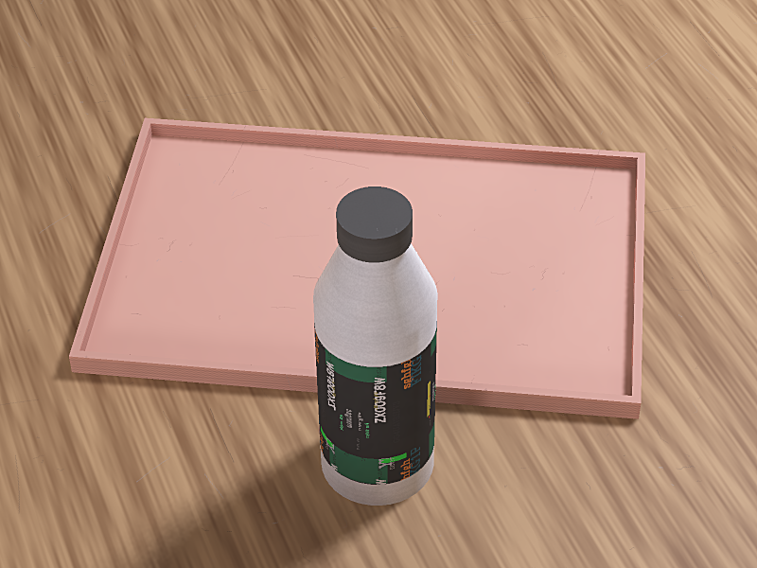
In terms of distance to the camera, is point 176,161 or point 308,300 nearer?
point 308,300

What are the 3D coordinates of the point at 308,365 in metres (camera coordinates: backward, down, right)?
(-0.850, 0.039, -0.033)

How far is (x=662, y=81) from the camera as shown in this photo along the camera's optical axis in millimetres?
1000

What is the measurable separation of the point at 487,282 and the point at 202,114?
7.92 inches

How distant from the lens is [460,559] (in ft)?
2.543

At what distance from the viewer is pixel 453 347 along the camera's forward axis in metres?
0.857

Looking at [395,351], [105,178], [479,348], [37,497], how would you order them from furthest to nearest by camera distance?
[105,178]
[479,348]
[37,497]
[395,351]

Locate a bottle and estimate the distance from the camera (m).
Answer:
(376, 353), 0.724 m

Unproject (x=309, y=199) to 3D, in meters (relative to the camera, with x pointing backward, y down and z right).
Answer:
(-0.930, -0.044, -0.036)

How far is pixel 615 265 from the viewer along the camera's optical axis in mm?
895

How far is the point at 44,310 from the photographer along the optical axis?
88.1cm

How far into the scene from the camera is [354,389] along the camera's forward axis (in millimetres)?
742

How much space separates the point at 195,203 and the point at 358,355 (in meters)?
0.232

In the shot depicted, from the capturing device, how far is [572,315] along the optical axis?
2.858ft

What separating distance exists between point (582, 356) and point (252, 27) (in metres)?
0.310

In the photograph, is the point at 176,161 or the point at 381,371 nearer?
the point at 381,371

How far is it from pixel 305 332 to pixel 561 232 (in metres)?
0.145

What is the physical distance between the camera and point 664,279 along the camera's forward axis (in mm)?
892
